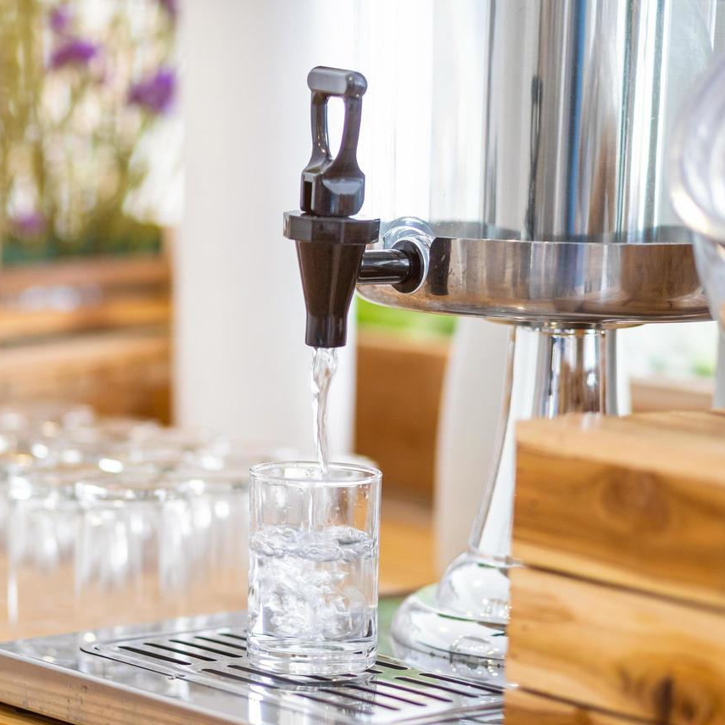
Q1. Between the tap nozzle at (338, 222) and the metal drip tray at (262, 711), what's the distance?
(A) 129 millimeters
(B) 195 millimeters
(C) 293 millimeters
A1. (B)

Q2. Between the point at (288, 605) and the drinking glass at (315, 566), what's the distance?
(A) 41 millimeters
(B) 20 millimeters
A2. (B)

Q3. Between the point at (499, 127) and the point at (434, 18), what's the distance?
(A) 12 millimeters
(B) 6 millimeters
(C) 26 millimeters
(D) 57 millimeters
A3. (D)

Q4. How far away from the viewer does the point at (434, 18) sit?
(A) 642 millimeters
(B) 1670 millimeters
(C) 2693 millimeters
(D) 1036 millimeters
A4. (D)

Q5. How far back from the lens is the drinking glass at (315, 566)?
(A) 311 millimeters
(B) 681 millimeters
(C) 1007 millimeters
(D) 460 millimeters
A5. (C)

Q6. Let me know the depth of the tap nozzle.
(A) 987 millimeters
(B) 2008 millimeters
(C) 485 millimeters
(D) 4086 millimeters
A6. (A)

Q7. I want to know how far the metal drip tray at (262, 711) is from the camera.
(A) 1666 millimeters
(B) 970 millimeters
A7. (B)

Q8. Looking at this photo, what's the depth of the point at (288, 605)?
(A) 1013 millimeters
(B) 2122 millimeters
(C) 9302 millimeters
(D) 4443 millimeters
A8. (A)

